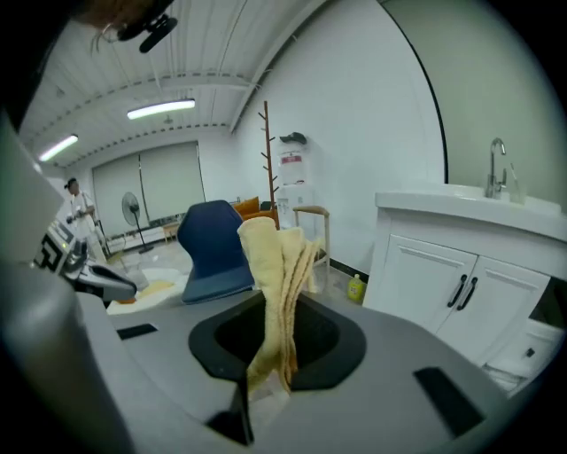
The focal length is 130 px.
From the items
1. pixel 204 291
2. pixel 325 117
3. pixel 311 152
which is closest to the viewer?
pixel 204 291

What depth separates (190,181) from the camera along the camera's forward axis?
121.82 inches

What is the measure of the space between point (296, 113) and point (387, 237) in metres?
1.52

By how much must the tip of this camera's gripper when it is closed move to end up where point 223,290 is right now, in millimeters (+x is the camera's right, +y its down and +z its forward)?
(-285, 267, 469)

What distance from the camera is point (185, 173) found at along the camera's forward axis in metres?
3.00

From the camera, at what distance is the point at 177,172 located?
288.4 centimetres

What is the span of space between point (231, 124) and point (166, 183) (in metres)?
2.34

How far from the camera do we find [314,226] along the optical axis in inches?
56.30

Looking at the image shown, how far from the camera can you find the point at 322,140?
1.06 m

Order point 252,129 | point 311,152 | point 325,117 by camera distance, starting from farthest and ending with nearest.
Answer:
point 252,129, point 311,152, point 325,117

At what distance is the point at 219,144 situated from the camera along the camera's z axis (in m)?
3.20

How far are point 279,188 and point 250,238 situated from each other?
129.9 centimetres

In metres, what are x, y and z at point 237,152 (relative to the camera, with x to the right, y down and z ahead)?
(-1.273, -1.973, 3.308)

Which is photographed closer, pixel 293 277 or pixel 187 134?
pixel 293 277

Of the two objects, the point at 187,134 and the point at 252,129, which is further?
the point at 187,134

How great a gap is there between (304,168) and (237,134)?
2.88 metres

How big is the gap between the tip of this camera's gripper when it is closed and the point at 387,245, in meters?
0.48

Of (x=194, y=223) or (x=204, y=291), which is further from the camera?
(x=194, y=223)

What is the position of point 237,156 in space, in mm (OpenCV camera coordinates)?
(-1287, -1871, 3375)

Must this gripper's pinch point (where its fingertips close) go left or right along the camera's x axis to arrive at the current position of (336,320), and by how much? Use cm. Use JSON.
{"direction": "right", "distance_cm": 3.4}

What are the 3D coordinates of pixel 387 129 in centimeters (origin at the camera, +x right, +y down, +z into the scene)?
(64.8, -59.7, 61.0)

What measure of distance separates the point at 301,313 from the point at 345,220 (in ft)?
3.69

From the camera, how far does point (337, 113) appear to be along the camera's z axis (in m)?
0.85

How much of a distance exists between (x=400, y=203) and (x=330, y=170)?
0.88 metres

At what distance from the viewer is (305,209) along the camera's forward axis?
1.01 m

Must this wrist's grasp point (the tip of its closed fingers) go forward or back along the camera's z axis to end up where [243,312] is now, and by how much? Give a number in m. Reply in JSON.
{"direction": "back", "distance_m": 0.038}

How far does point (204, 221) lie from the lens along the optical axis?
32.54 inches
